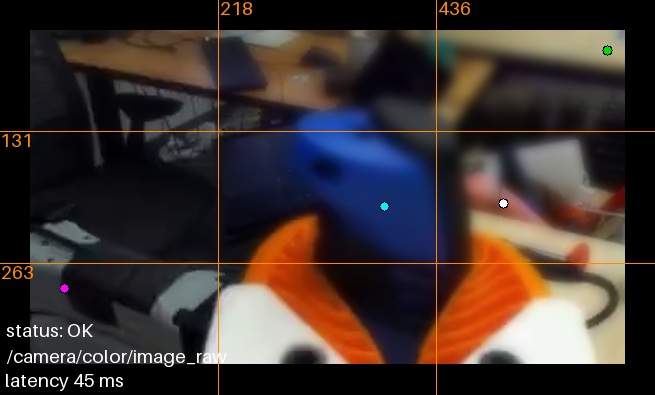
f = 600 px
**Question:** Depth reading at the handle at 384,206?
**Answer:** Its depth is about 15.3 cm.

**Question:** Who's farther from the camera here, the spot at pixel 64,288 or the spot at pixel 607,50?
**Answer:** The spot at pixel 607,50 sits farther back.

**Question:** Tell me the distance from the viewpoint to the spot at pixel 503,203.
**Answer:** 105.8 cm or so.

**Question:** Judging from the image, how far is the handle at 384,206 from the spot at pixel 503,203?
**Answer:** They're about 95.4 cm apart.

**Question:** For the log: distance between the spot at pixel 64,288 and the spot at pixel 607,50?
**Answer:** roughly 210.0 cm

